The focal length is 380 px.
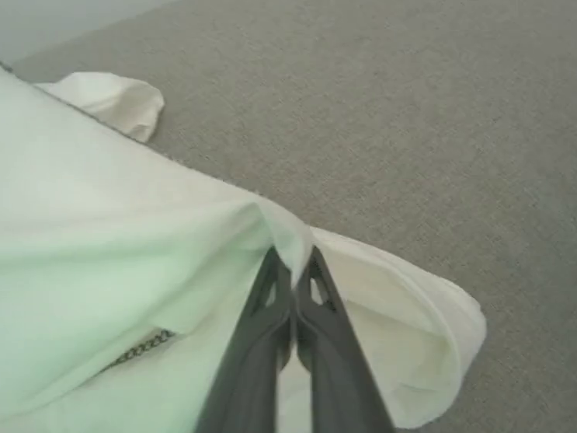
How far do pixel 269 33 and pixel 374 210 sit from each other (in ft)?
0.645

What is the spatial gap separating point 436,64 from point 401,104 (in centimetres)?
6.4

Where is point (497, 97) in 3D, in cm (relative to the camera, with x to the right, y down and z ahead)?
(15.6, -8.8, 27.4)

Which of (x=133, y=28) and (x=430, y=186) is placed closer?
(x=430, y=186)

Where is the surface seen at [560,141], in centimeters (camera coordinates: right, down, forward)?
(18.9, -5.2, 25.4)

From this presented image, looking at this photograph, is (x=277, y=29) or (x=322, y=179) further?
(x=277, y=29)

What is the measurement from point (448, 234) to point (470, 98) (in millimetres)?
123

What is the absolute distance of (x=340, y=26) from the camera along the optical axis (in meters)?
0.327

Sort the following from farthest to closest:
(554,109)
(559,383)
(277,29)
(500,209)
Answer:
(277,29)
(554,109)
(500,209)
(559,383)

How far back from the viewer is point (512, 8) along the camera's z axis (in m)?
0.355

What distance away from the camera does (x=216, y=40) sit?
318 millimetres

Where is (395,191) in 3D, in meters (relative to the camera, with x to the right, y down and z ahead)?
(0.063, -0.014, 0.224)

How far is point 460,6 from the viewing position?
0.353 meters

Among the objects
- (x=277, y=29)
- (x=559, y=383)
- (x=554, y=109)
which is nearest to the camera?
(x=559, y=383)

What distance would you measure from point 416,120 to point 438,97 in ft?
0.108

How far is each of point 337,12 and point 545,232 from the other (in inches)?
10.10

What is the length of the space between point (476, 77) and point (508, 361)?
211 mm

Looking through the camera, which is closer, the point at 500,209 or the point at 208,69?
the point at 500,209

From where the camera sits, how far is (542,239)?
8.45 inches

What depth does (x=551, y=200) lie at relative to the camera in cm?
22.8

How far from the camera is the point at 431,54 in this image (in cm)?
30.2

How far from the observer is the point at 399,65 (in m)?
0.293

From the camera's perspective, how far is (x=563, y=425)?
171 mm
